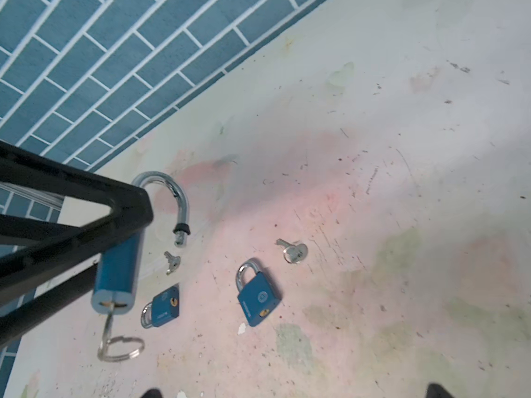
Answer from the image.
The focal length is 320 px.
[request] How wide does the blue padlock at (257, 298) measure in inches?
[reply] The blue padlock at (257, 298) measures 1.5 in across.
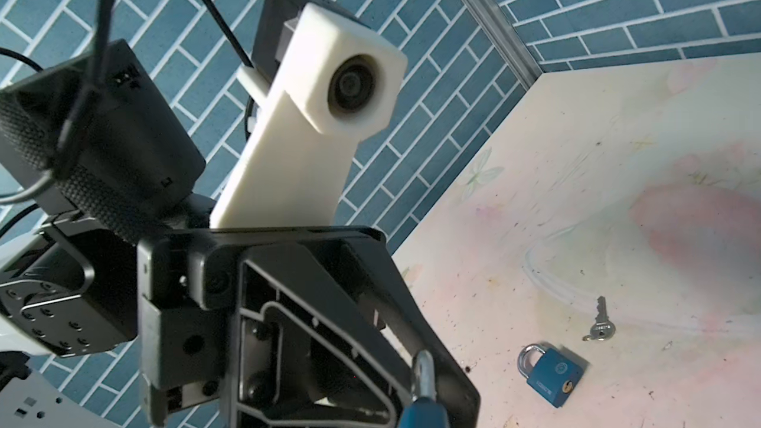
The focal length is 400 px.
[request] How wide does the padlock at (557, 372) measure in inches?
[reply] The padlock at (557, 372) measures 1.4 in across.
